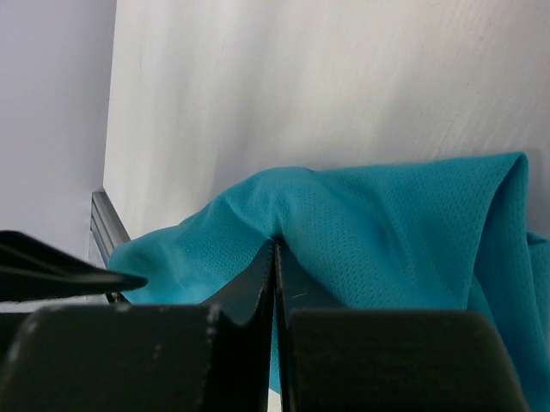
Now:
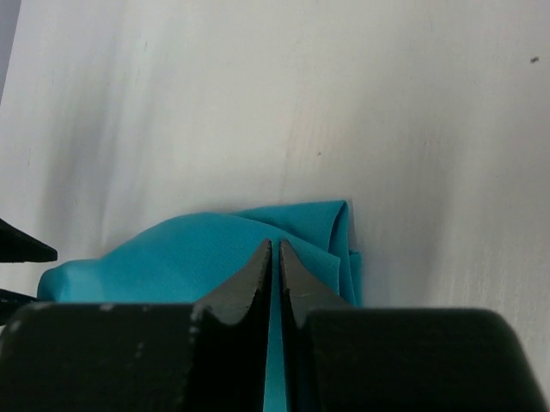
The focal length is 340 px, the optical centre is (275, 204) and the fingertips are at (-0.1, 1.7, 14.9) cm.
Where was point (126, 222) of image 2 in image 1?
[231, 169]
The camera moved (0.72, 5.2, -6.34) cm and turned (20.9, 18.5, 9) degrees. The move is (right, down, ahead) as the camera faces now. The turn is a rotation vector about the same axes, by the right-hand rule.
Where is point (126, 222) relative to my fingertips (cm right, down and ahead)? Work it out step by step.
Match in image 1: (231, 169)
Lens distortion: small
Without the rotation = (231, 169) rotated by (-20.9, -18.5, -9) degrees = (110, 317)
Parallax in y = 317 - 222 = 95 px
Pixels from centre = 317 - 204 = 113 px
Depth = (focal length * move down - pixels from centre * move ahead) / parallax = (340 * 5.2 - 113 * (-6.34)) / 95 = (1768 - (-716.42)) / 95 = 2484.42 / 95 = 26.2 cm
Right of the camera = (x - centre x) * depth / focal length = (126 - 275) * 26.2 / 340 = -11.5 cm
Down from the camera = (y - centre y) * depth / focal length = (222 - 204) * 26.2 / 340 = 1.4 cm
From the fingertips = (right, down, depth) - fingertips = (-11.5, 1.4, 26.2) - (-0.1, 1.7, 14.9) = (-11.4, -0.3, 11.3) cm
Between the fingers? no
